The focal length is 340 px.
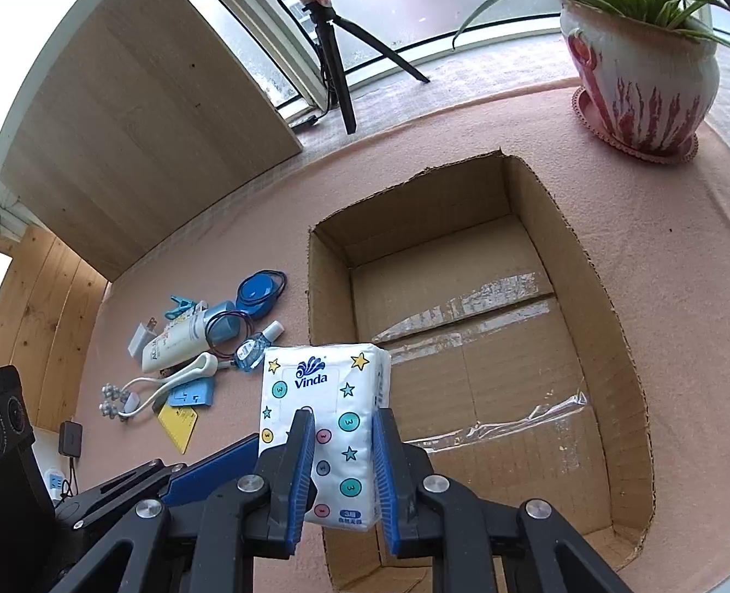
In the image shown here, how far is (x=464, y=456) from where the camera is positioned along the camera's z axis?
0.19 metres

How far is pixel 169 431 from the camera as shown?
1.039ft

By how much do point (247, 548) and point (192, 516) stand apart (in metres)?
0.02

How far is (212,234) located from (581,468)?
50.2 cm

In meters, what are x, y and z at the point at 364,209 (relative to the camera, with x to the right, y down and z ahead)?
(0.000, -0.065, 0.246)

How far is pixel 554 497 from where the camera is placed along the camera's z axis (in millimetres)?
149

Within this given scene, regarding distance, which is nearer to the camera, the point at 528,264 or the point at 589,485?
the point at 589,485

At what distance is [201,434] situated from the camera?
0.29 m

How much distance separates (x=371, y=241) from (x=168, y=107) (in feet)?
1.24

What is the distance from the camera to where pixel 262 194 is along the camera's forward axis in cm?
42.8

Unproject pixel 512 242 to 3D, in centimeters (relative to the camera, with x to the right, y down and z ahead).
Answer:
(11.3, -4.3, 24.0)

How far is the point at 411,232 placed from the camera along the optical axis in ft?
0.87

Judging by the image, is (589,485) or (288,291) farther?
(288,291)

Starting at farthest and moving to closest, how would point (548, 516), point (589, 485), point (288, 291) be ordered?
point (288, 291) > point (589, 485) > point (548, 516)

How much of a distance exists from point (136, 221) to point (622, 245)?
0.69 meters

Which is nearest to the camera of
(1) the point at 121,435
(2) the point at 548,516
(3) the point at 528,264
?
(2) the point at 548,516

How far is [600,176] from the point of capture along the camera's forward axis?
23.5 cm

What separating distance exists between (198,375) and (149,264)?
35.0 cm

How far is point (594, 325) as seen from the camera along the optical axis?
157mm

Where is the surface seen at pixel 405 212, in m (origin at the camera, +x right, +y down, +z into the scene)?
(0.031, -0.064, 0.251)

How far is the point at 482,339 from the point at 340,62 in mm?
371

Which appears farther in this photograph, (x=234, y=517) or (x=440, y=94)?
(x=440, y=94)

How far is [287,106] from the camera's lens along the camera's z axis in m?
0.52
